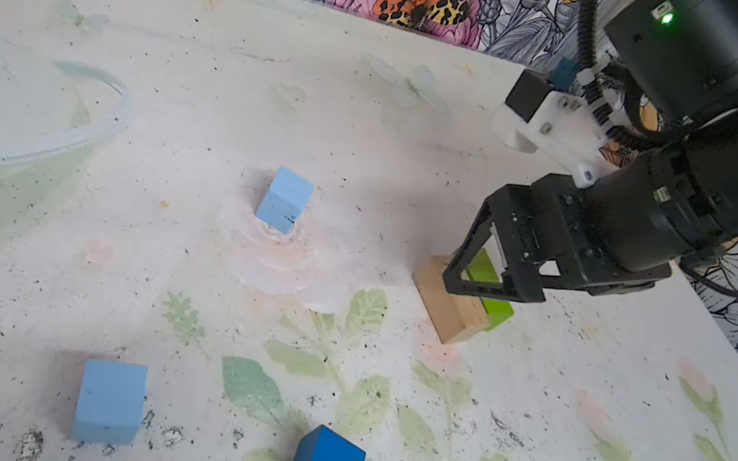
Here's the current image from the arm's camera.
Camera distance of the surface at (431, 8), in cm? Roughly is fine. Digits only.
75
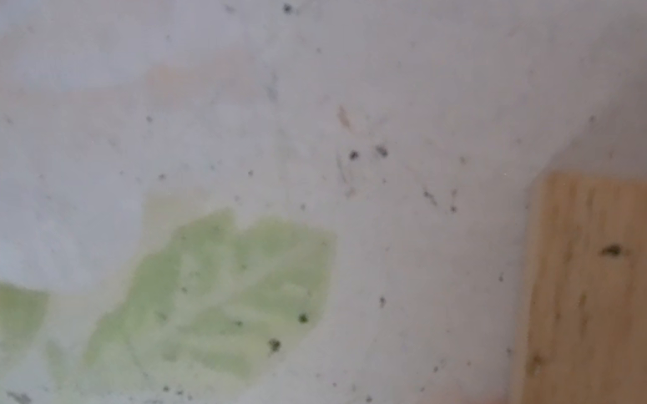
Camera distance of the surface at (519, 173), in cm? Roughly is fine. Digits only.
10
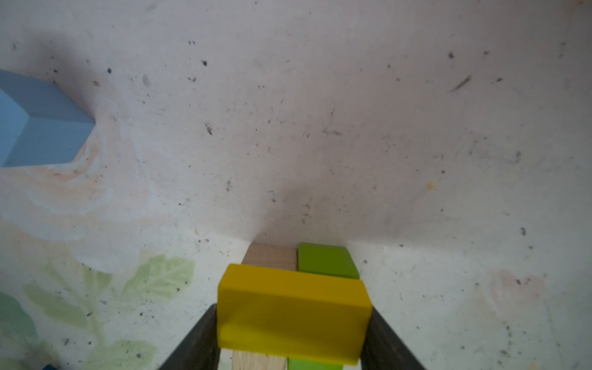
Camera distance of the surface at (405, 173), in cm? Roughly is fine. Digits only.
12
